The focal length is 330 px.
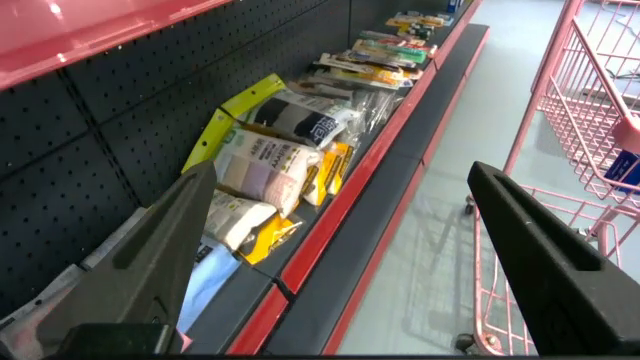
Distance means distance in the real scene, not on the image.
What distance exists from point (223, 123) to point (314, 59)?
441mm

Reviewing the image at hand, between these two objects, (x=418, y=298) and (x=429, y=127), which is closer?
(x=418, y=298)

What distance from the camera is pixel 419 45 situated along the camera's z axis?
1.121 meters

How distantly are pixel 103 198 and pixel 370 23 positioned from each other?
3.597 ft

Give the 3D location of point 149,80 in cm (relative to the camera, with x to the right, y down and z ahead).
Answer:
(-28.1, -17.6, 54.1)

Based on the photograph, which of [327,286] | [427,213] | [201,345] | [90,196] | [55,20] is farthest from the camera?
[427,213]

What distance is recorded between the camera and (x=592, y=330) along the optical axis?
0.235ft

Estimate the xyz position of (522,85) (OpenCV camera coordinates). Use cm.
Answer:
(123.8, -62.0, 200.4)

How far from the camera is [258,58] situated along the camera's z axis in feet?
2.480

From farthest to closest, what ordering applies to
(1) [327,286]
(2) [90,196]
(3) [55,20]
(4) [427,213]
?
(4) [427,213] → (1) [327,286] → (2) [90,196] → (3) [55,20]

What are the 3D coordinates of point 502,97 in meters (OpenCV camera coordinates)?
(1.052, -0.515, 1.890)

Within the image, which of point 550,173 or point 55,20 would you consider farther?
point 550,173

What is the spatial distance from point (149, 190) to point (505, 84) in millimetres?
2100

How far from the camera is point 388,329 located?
0.945 m

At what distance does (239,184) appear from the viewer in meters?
0.580

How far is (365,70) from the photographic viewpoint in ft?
3.021

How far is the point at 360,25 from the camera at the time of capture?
1179mm

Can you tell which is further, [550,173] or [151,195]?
[550,173]

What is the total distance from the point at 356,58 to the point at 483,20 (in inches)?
89.76

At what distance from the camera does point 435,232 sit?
119.3cm

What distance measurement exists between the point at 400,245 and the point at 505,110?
1158 millimetres

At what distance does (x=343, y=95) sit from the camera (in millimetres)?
772

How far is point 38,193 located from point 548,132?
1916 mm
